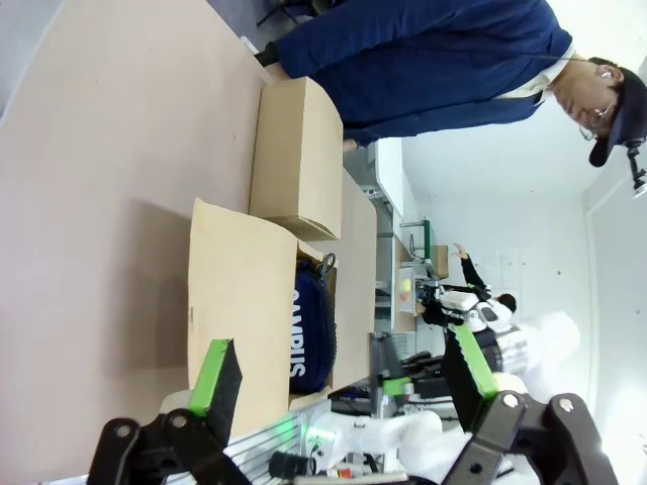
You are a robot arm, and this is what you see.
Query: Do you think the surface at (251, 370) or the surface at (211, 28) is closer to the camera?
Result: the surface at (251, 370)
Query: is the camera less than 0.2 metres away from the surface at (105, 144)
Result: no
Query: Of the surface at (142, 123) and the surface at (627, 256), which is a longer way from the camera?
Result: the surface at (627, 256)
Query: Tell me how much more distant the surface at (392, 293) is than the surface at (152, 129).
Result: ~1.777 metres
